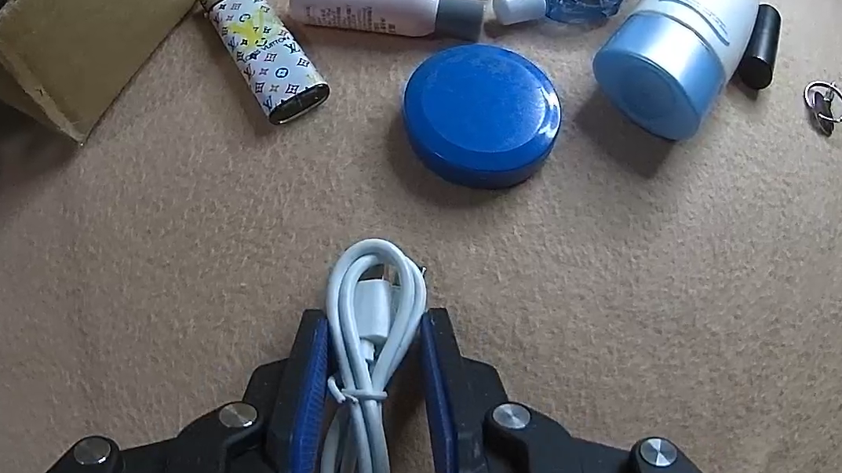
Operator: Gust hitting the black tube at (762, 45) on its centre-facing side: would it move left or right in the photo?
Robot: right
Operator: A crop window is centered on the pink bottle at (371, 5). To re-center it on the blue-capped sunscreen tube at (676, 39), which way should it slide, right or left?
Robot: right
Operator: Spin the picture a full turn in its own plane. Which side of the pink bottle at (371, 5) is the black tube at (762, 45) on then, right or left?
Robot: right
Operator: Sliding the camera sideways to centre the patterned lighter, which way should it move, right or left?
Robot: left
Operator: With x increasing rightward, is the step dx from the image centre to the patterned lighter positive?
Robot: no
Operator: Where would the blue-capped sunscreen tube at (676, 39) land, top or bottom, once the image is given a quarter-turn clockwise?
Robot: bottom
